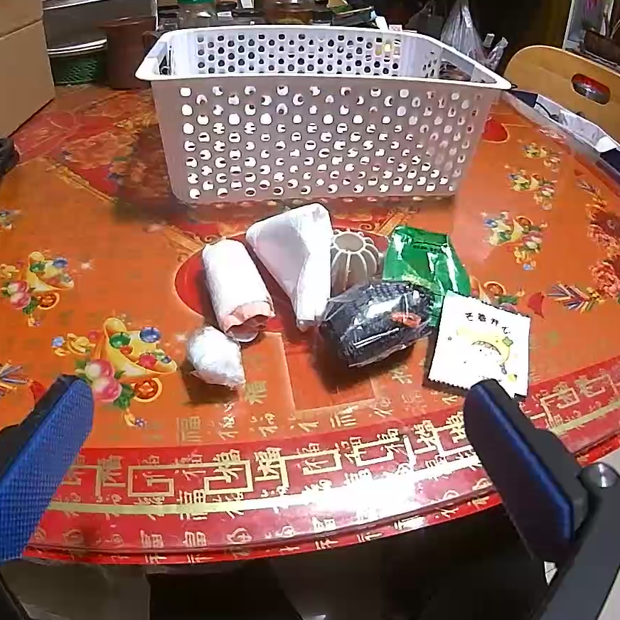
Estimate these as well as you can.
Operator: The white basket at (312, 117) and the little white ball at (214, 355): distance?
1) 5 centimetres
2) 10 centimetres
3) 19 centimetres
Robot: 3)
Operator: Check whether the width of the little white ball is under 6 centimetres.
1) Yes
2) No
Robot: 1)
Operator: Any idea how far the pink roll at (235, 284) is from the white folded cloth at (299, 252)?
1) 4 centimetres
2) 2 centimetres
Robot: 1)
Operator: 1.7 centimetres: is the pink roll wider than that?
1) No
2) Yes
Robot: 2)
